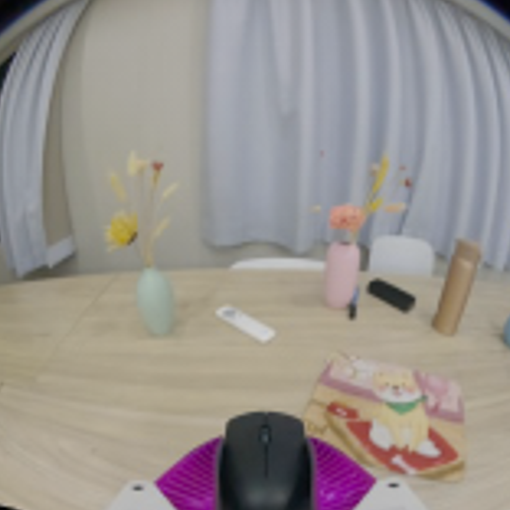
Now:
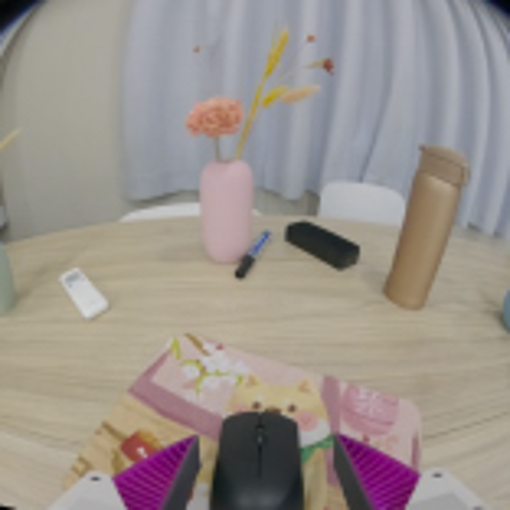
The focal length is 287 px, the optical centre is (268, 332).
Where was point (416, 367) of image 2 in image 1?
[455, 366]
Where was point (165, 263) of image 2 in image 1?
[296, 307]
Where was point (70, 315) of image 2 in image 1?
[242, 340]
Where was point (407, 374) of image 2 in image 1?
[450, 369]
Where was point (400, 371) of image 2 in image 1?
[447, 368]
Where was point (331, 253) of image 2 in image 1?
[400, 302]
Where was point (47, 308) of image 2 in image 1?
[216, 334]
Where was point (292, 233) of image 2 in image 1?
[373, 288]
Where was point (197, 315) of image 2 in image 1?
[336, 341]
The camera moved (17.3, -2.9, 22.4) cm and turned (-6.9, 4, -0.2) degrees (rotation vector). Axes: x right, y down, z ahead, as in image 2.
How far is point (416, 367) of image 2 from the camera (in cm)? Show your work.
Match in image 1: (455, 366)
Lens distortion: too large to triangulate
Depth by eye ≈ 27.9 cm
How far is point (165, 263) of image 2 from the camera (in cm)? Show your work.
Match in image 1: (296, 307)
Lens distortion: too large to triangulate
Depth by eye ≈ 40.0 cm
